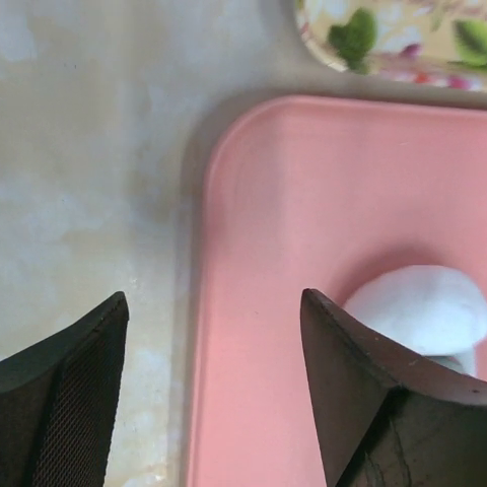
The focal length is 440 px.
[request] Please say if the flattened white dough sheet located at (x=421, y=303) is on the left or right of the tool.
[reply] Right
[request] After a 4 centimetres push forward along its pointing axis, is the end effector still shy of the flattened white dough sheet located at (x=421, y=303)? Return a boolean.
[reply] False
